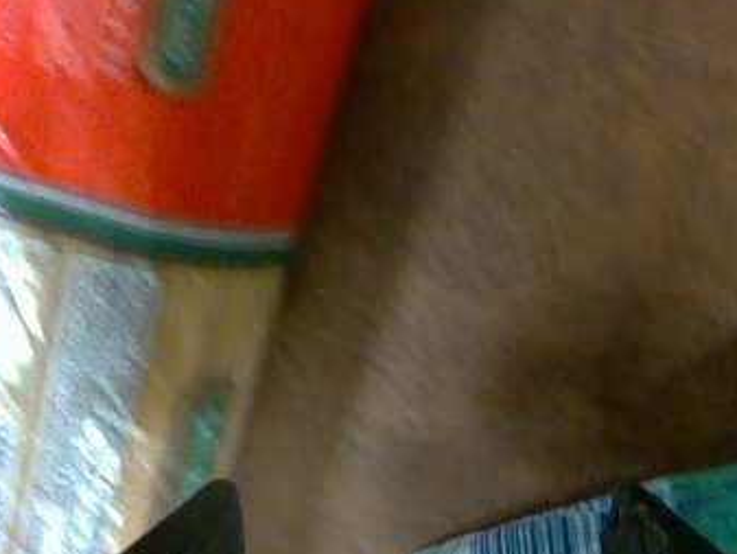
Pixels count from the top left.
- If I'm looking through this camera, how far away is the spot at pixel 576,169?
A: 55 mm B: 185 mm C: 338 mm D: 101 mm
- D
- Work out how far the spot at pixel 106,36 is from the camera's viewpoint.
A: 138 mm B: 89 mm
- B
- Depth reading at the spot at pixel 169,244?
A: 99 mm B: 47 mm
- A
- From this vantage point, how far off is the spot at pixel 215,71?
A: 298 mm B: 94 mm C: 167 mm D: 53 mm
- B
- Depth reading at the spot at pixel 44,331?
A: 63 mm B: 102 mm
- B
